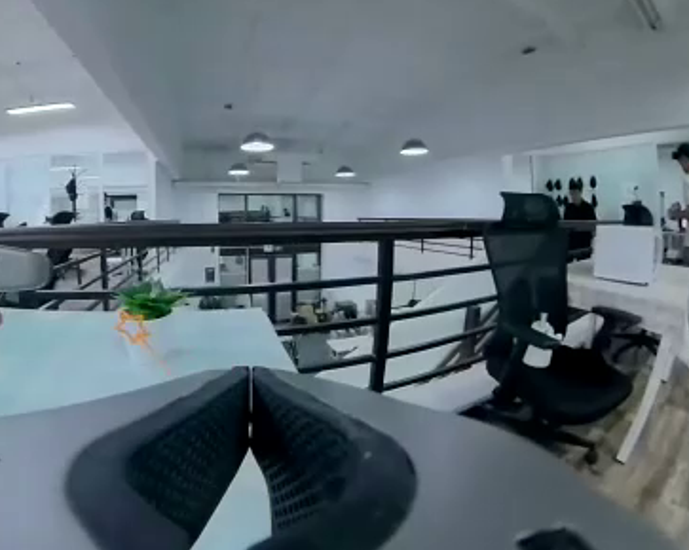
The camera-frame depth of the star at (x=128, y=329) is 0.43 meters.
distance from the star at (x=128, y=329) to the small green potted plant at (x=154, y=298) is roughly 0.08 meters
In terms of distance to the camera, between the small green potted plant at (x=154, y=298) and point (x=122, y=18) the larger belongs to point (x=122, y=18).
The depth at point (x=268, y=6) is 2.19 meters.
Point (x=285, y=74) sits 3.67 meters from the camera.
